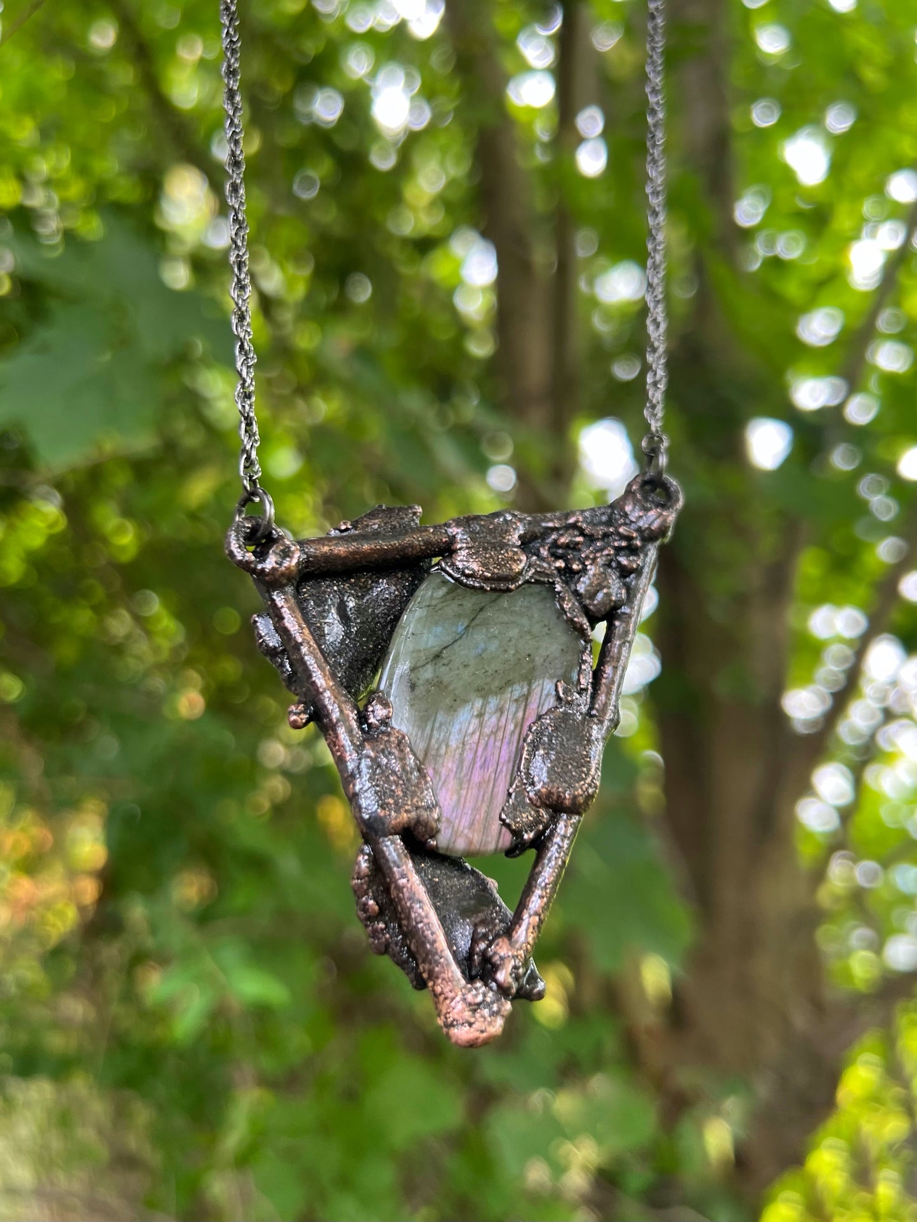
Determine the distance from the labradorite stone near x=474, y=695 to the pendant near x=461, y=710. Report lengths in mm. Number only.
3
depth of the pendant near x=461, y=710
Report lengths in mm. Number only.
192
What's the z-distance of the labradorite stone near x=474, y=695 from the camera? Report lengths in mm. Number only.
193
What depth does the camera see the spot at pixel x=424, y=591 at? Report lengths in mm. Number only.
195
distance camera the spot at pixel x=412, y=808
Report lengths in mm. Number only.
182
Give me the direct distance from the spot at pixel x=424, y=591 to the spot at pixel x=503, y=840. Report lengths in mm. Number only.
33
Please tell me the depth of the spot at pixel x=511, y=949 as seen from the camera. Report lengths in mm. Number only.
177
